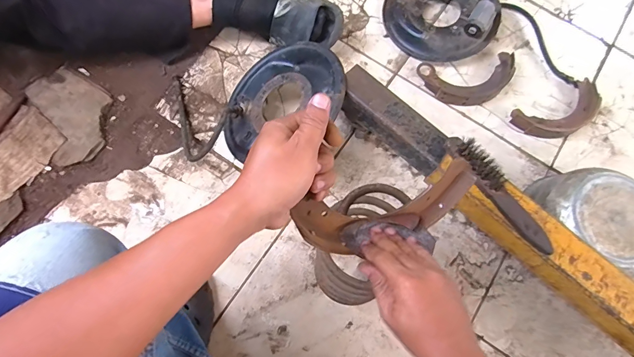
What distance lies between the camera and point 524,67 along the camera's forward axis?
34.67 inches

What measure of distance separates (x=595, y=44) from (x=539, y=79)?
0.660ft

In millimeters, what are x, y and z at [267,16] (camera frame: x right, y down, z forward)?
(-105, -345, 786)

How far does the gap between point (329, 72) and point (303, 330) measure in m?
0.484

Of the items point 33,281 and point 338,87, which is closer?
point 33,281

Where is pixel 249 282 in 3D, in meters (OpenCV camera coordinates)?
(-0.130, 0.202, 0.712)

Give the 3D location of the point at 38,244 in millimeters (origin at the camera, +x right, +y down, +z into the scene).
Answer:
(-225, 54, 298)

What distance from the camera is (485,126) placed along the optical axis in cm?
84.5

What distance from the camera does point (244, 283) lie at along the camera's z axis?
712 mm

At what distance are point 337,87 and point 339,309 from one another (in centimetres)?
41.6

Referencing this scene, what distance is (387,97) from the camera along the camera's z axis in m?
0.658

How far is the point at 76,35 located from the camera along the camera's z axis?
2.442 feet

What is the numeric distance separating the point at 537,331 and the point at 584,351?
3.63 inches

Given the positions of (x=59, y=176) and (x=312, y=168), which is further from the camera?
(x=59, y=176)

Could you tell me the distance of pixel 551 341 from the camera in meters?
0.712

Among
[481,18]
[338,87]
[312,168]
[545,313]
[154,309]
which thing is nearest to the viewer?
[154,309]

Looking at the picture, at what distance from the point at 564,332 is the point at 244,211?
0.739 m

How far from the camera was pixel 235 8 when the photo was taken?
775 millimetres

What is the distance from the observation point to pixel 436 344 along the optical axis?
322mm

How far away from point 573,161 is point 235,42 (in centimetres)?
81.9

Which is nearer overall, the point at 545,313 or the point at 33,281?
the point at 33,281

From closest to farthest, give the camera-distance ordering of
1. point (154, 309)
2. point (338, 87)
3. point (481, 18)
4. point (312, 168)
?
point (154, 309)
point (312, 168)
point (338, 87)
point (481, 18)

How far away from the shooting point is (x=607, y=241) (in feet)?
2.111
